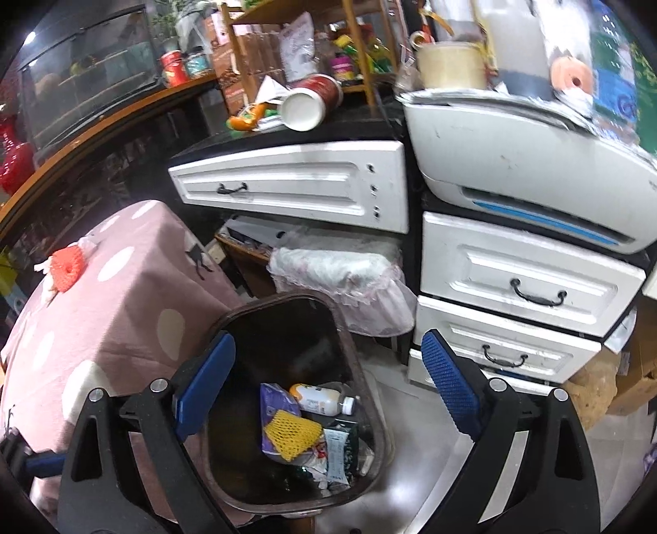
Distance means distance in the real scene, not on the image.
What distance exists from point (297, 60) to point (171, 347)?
2.087 ft

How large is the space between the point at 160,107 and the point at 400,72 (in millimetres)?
926

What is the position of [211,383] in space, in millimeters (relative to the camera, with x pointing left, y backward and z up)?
(43, -78, -43)

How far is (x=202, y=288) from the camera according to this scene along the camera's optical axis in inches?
12.78

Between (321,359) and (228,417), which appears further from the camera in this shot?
(321,359)

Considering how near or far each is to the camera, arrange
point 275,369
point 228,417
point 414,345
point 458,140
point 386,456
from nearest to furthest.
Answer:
point 386,456 < point 458,140 < point 228,417 < point 275,369 < point 414,345

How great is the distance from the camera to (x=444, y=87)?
25.1 centimetres

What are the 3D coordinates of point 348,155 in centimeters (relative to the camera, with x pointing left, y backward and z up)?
(-2.7, -33.9, 15.7)

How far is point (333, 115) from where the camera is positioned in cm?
37.3

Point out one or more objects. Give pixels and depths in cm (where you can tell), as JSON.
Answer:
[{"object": "orange foam net ring", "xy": [67, 267]}, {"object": "purple wrapper", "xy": [277, 400], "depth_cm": 42.9}, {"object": "smooth grey floor", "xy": [414, 485]}, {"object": "pale plastic bottle", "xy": [322, 400], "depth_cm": 46.9}, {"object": "yellow foam net sleeve", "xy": [290, 435]}, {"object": "lace-edged translucent cover", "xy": [345, 275]}]

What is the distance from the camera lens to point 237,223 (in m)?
0.829

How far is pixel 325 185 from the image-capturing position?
0.401m

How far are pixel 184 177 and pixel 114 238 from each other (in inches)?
15.47

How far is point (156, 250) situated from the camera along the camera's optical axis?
252 mm

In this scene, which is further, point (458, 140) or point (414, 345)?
point (414, 345)

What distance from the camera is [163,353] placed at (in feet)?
0.734

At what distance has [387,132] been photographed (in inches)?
11.70

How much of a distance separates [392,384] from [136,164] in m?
1.766
